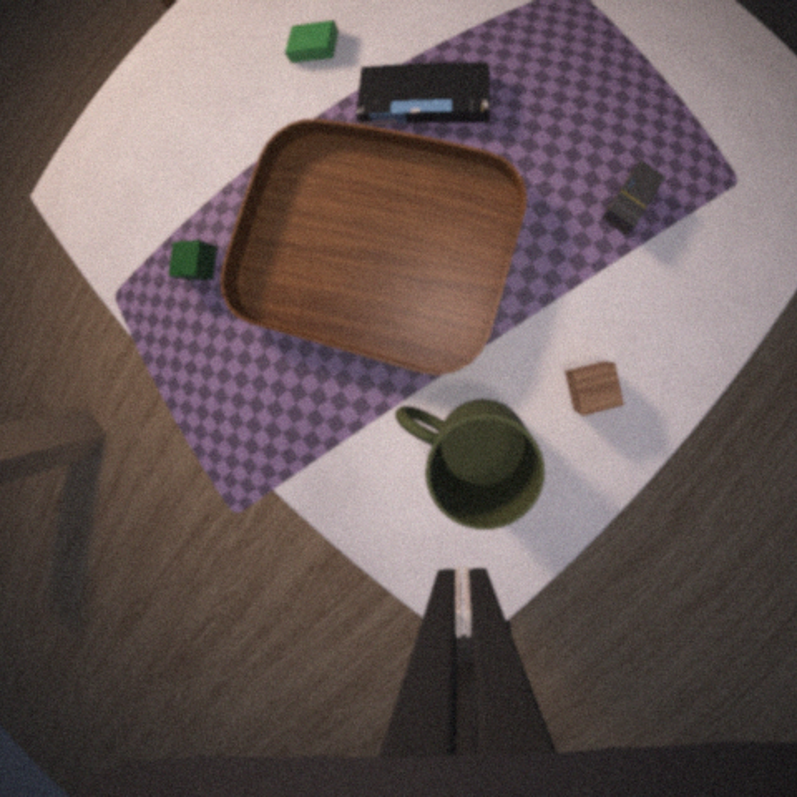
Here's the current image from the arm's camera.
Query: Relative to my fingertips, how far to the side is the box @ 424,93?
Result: 31 millimetres to the left
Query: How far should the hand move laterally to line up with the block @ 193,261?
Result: 250 millimetres to the left
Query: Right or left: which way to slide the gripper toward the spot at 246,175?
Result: Left
